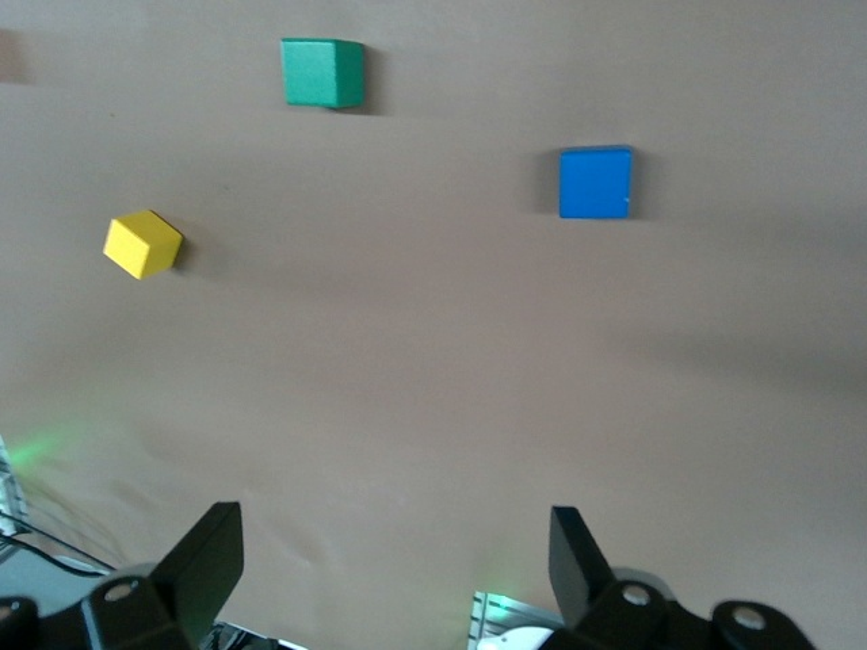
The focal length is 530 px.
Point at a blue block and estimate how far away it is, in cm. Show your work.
Pixel: (594, 172)
Opposite edges: (596, 148), (596, 218)
Apparent size = 218 - 148 = 70 px
Real size: about 5.2 cm
Depth = focal length * real size / apparent size = 530 * 5.2 / 70 = 39.4 cm
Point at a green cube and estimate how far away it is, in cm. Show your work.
Pixel: (323, 68)
Opposite edges: (283, 73), (363, 73)
Apparent size = 363 - 283 = 80 px
Real size: about 6.7 cm
Depth = focal length * real size / apparent size = 530 * 6.7 / 80 = 44.4 cm
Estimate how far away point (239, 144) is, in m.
0.520
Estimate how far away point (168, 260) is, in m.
0.589
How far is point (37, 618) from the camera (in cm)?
10.5
